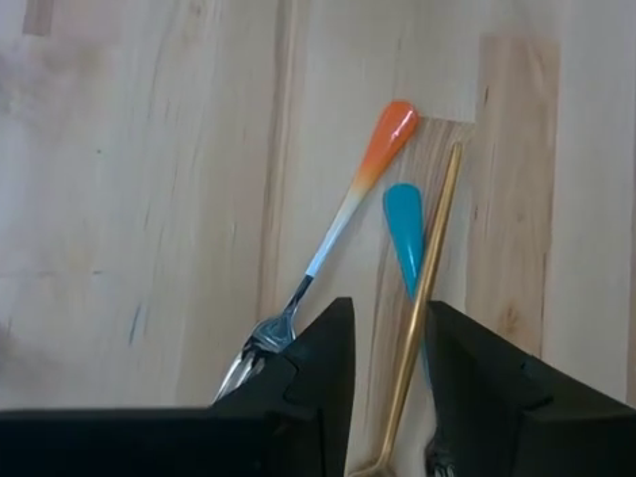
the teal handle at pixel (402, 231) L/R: right
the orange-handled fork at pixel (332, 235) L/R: left
